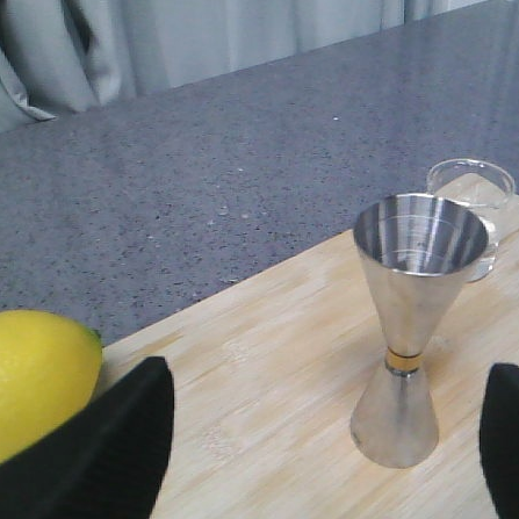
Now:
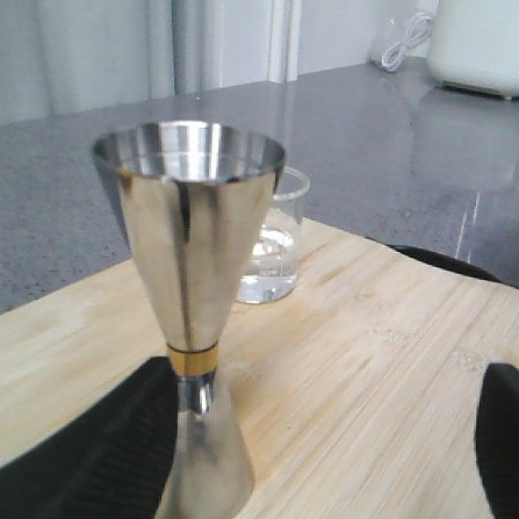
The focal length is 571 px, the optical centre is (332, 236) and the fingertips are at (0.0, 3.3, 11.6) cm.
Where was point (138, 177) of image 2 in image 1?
[382, 266]
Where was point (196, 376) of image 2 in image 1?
[405, 371]
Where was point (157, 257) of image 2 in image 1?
[389, 307]
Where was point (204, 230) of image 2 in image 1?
[420, 299]
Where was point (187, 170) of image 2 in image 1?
[412, 243]
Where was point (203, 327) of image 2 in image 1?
[413, 345]
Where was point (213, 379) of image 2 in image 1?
[416, 372]
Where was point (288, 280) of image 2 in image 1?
[487, 261]
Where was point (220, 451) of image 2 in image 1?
[416, 419]
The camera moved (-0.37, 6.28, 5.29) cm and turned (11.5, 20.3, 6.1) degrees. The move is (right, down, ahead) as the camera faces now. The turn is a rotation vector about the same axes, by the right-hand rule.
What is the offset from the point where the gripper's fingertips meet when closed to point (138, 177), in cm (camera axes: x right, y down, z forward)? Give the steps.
Match in image 1: (382, 266)
Lens distortion: small
With the camera's turn undone = (382, 266) rotated by (-11.5, -20.3, -6.1) degrees = (184, 393)
Disparity in y = 393 - 177 = 216 px
Pixels from centre = 393 - 236 = 157 px
Depth = (focal length · move down - pixels from centre · move ahead) / disparity = (571 · 6.28 - 157 · 5.29) / 216 = (3585.88 - 830.53) / 216 = 2755.35 / 216 = 12.8 cm
Right of the camera = (x - centre x) · depth / focal length = (138 - 332) · 12.8 / 571 = -4.3 cm
Down from the camera = (y - centre y) · depth / focal length = (177 - 236) · 12.8 / 571 = -1.3 cm
Offset = (right, down, depth) - fingertips = (-4.3, -1.3, 12.8) - (0.0, 3.3, 11.6) = (-4.3, -4.6, 1.2) cm
Between the fingers? no
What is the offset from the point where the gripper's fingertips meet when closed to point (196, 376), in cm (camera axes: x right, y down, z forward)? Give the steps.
Match in image 1: (405, 371)
Lens distortion: small
With the camera's turn undone = (405, 371) rotated by (-11.5, -20.3, -6.1) degrees = (220, 505)
Disparity in y = 505 - 376 = 129 px
Pixels from centre = 505 - 236 = 269 px
Depth = (focal length · move down - pixels from centre · move ahead) / disparity = (571 · 6.28 - 269 · 5.29) / 129 = (3585.88 - 1423.01) / 129 = 2162.87 / 129 = 16.8 cm
Right of the camera = (x - centre x) · depth / focal length = (196 - 332) · 16.8 / 571 = -4.0 cm
Down from the camera = (y - centre y) · depth / focal length = (376 - 236) · 16.8 / 571 = 4.1 cm
Offset = (right, down, depth) - fingertips = (-4.0, 4.1, 16.8) - (0.0, 3.3, 11.6) = (-4.0, 0.8, 5.2) cm
Between the fingers? no
